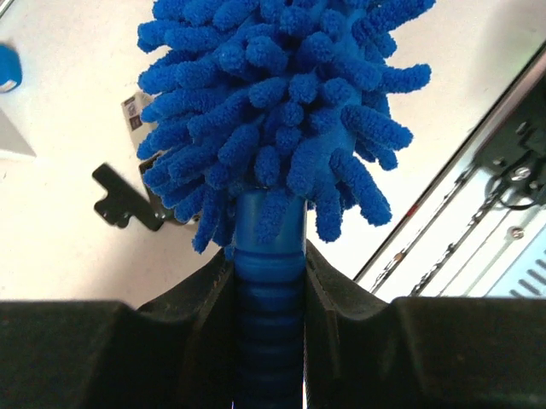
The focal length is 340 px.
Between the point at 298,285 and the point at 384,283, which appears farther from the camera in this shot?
the point at 384,283

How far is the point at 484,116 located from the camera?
0.30 metres

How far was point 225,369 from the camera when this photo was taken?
3.56 inches

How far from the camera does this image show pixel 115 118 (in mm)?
379

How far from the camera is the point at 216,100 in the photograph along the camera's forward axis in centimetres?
10.8

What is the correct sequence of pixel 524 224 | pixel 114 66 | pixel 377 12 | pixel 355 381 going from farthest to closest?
pixel 114 66
pixel 524 224
pixel 377 12
pixel 355 381

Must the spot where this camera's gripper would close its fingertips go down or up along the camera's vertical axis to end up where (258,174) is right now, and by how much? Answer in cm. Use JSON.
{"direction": "up", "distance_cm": 2.7}

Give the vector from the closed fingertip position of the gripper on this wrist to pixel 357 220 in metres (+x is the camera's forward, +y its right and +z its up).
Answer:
(0.168, 0.082, 0.003)

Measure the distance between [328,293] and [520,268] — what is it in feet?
0.94

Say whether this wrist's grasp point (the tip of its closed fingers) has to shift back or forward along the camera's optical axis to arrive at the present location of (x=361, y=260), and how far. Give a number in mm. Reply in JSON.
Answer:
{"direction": "forward", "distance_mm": 165}

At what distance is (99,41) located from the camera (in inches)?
15.37

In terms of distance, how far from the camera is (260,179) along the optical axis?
10.5cm

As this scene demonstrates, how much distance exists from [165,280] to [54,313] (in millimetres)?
341

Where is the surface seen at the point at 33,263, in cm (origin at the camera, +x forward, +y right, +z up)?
(39.0, -28.2, -7.0)

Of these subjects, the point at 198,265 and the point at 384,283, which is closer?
the point at 384,283

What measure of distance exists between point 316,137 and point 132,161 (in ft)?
1.04

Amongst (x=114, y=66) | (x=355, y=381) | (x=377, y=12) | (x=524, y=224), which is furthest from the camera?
(x=114, y=66)

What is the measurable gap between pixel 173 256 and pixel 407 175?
248 mm

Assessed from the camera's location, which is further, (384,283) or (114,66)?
(114,66)

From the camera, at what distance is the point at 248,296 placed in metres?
0.11

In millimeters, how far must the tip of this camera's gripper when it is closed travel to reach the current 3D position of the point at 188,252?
222

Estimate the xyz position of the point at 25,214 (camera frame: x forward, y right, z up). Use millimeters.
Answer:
(397, -297, -12)

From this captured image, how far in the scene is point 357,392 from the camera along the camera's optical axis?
2.38 inches

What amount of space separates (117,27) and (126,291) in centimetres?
30.3

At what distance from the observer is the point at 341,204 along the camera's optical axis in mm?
117

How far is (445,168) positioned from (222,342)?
0.956ft

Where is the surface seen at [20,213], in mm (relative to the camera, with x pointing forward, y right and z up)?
(399, -304, -11)
